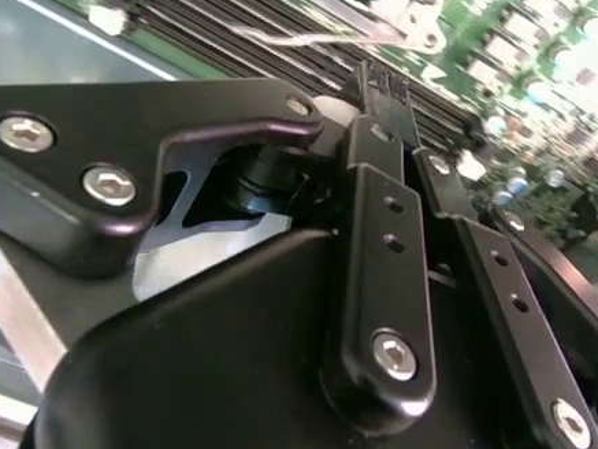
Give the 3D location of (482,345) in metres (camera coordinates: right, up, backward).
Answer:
(0.029, -0.019, -0.086)

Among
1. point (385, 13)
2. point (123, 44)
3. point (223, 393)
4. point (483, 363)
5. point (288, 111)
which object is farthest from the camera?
point (123, 44)

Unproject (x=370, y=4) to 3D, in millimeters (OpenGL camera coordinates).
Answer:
(26, 79, -190)

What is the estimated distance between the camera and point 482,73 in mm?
199

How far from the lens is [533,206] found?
245mm

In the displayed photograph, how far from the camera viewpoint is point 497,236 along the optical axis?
11.0 centimetres

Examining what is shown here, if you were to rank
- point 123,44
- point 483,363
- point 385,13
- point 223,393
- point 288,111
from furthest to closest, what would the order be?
1. point 123,44
2. point 385,13
3. point 288,111
4. point 483,363
5. point 223,393

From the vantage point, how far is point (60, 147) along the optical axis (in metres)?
0.08

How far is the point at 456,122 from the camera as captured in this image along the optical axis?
21.8 cm

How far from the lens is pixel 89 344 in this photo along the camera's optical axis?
63 millimetres

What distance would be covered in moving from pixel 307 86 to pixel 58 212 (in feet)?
0.53

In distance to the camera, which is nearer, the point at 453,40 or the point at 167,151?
the point at 167,151

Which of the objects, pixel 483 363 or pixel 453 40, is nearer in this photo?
pixel 483 363

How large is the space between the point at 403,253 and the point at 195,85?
0.170 feet

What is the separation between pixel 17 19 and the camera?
0.20 m

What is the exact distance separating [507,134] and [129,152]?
0.18 m

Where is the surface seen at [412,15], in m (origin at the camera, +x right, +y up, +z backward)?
(0.041, 0.076, -0.191)

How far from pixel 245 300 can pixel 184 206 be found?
0.04 m

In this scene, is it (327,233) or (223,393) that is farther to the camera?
(327,233)

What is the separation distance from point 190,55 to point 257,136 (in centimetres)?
12.5

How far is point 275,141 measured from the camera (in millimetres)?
112

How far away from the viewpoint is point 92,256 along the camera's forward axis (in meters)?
0.07
